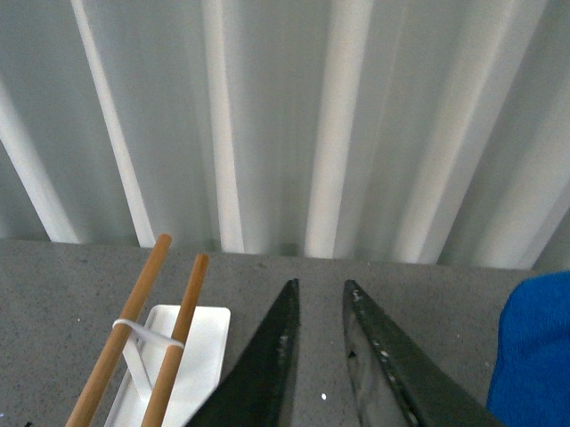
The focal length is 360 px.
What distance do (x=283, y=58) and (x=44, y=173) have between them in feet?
1.267

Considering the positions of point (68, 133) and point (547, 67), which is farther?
point (68, 133)

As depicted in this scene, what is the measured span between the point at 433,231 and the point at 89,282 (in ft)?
1.776

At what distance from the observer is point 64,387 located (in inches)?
15.95

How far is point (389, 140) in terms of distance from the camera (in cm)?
49.9

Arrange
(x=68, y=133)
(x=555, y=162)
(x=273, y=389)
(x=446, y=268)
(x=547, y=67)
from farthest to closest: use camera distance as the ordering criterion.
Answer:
(x=446, y=268) → (x=68, y=133) → (x=555, y=162) → (x=547, y=67) → (x=273, y=389)

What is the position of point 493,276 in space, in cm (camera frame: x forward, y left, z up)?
(59.9, -35.4, -9.8)

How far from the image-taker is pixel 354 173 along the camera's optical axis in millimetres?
508

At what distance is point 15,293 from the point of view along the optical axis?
1.700 feet

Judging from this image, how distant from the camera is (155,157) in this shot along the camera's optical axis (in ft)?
1.681

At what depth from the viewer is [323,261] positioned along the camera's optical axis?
60.9cm

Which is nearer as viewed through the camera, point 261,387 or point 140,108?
point 261,387

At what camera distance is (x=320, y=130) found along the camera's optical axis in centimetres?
47.8

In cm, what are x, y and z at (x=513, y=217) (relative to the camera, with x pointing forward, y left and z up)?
(54.1, -35.0, 0.2)

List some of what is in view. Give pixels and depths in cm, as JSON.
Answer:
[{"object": "desktop", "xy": [427, 294], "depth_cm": 55.8}]

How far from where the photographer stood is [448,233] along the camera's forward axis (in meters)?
0.586

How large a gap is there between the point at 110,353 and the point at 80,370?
0.187 m

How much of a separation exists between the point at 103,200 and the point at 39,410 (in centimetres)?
32.6
